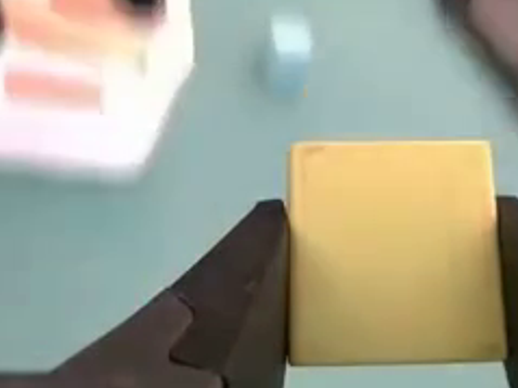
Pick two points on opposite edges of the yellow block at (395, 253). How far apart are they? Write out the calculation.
True span ≈ 2.9 cm
Edge pixels: (393, 144), (397, 363)
Apparent span = √((397 − 393)² + (363 − 144)²) = 219 px
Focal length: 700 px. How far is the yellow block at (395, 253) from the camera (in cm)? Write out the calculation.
Depth = focal length × true span ÷ apparent span = 700 × 2.9 ÷ 219 = 9.3 cm
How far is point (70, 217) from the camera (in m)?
0.36
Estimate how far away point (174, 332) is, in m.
0.07
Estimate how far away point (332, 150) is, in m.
0.10
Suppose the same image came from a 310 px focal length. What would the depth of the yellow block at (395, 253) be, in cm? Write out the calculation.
Depth = focal length × true span ÷ apparent span = 310 × 2.9 ÷ 219 = 4.1 cm
